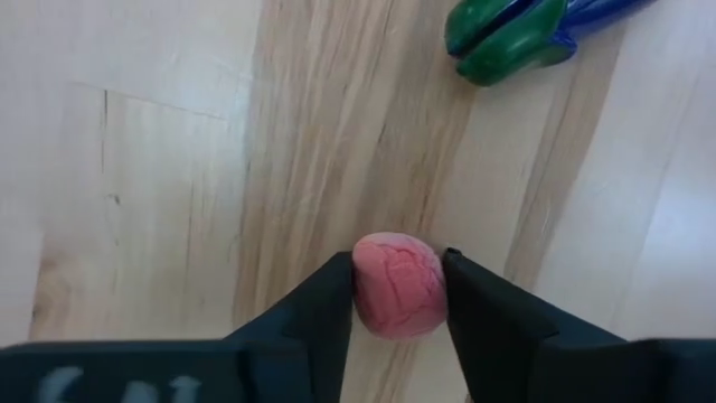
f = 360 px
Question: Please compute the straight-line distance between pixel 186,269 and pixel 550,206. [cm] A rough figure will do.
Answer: They're about 11 centimeters apart.

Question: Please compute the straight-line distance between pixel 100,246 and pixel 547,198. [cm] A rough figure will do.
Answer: They're about 13 centimeters apart.

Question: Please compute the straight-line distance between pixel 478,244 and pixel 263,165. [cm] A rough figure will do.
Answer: They're about 7 centimeters apart.

